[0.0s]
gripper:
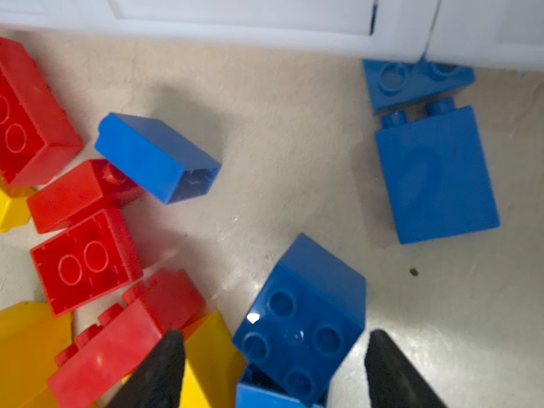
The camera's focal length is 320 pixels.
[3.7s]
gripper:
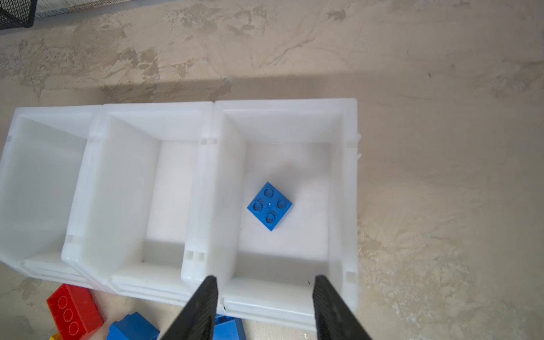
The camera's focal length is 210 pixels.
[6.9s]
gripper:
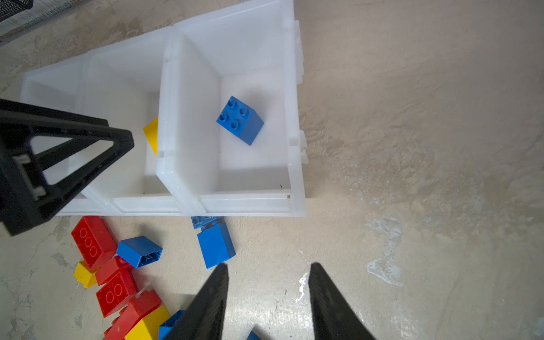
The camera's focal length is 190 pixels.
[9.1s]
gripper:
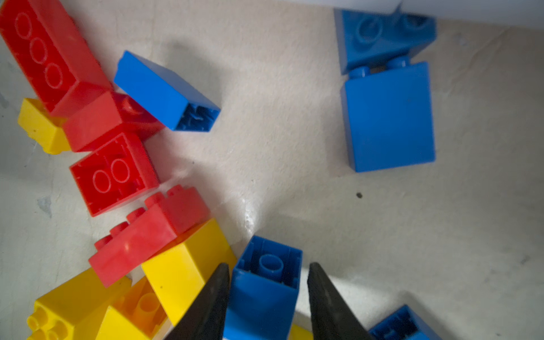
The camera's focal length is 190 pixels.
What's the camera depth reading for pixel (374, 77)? 8.1cm
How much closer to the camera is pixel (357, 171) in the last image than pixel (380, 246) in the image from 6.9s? 9.9cm
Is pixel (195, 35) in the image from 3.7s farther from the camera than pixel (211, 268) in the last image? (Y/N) Y
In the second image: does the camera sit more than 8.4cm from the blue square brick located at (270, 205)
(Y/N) Y
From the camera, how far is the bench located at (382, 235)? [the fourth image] 10.4cm
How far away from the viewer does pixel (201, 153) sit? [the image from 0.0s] 14.4cm
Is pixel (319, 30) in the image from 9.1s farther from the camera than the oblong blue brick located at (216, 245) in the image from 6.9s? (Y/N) N
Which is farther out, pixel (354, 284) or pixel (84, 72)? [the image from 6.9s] pixel (84, 72)
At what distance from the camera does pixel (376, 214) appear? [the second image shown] 21.9cm
